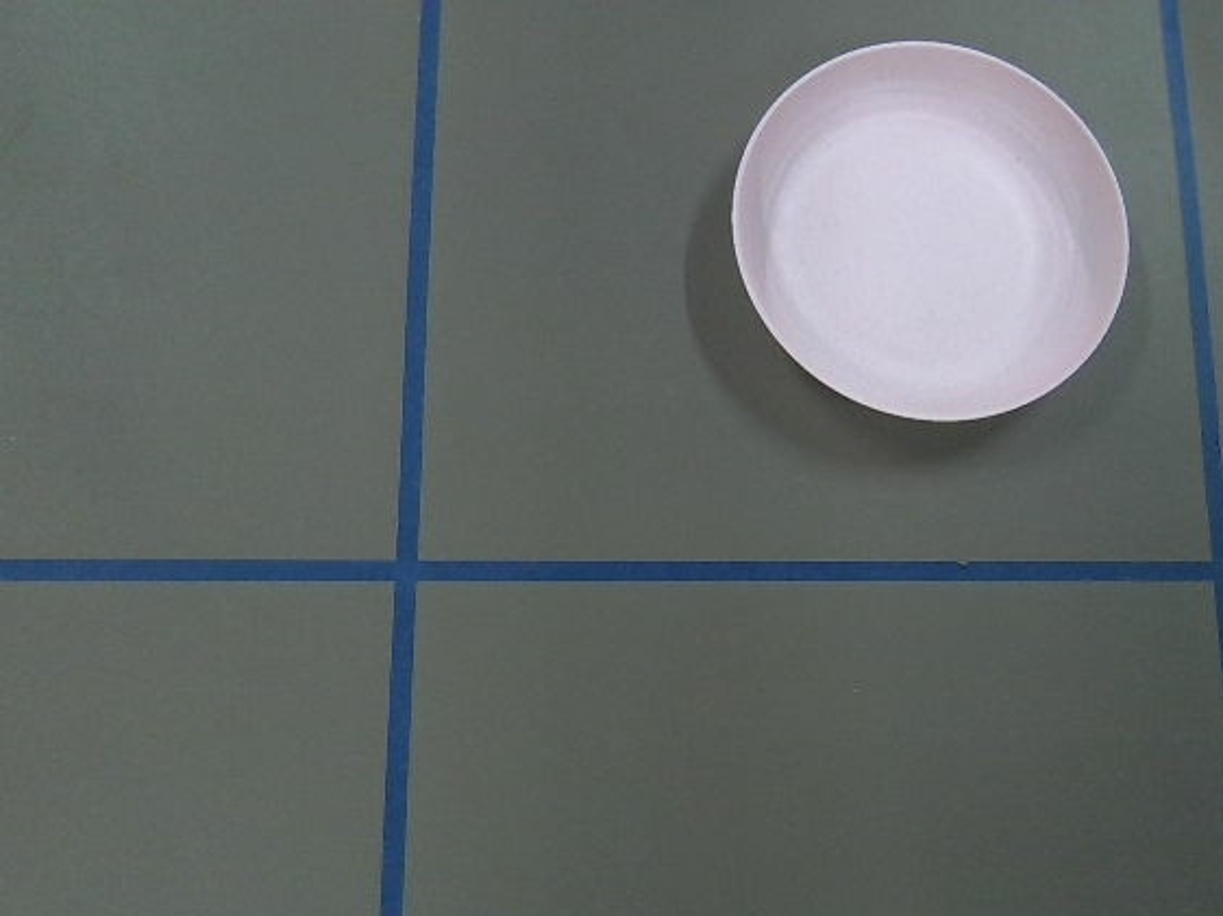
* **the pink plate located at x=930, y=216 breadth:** 0.20 metres
